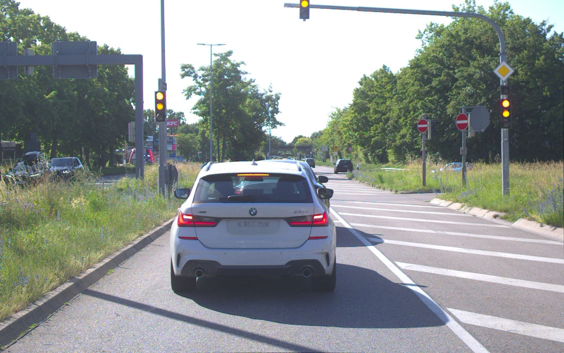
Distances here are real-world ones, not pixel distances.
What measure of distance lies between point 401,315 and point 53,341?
338cm

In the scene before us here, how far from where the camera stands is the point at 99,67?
43723 mm

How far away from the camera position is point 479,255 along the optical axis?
1589cm

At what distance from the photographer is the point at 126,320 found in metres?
9.47

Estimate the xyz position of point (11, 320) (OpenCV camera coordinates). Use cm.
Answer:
(-232, 126, 867)

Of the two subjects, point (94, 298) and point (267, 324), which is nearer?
point (267, 324)

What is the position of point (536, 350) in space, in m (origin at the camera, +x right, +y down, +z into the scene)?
(2.06, 1.41, 8.08)

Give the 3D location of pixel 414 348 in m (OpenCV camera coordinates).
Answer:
(1.08, 1.41, 8.12)

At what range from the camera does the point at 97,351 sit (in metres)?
7.98

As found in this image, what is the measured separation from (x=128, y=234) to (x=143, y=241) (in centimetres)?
33

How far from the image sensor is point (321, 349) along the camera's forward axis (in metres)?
8.18

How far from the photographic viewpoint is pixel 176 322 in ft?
30.5

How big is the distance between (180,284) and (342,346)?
316 cm

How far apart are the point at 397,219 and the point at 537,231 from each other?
4.67 m

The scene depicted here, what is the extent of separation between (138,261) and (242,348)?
21.5 feet

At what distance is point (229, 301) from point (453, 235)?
9960 mm

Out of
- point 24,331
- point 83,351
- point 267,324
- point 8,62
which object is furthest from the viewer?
point 8,62

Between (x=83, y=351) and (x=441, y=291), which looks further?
(x=441, y=291)

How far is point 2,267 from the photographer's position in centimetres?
1019

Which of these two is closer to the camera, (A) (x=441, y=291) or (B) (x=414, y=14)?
(A) (x=441, y=291)

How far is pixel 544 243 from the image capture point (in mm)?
18109

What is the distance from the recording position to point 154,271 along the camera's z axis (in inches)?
527

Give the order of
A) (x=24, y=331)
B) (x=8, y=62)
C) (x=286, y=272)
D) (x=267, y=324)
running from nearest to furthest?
(x=24, y=331)
(x=267, y=324)
(x=286, y=272)
(x=8, y=62)
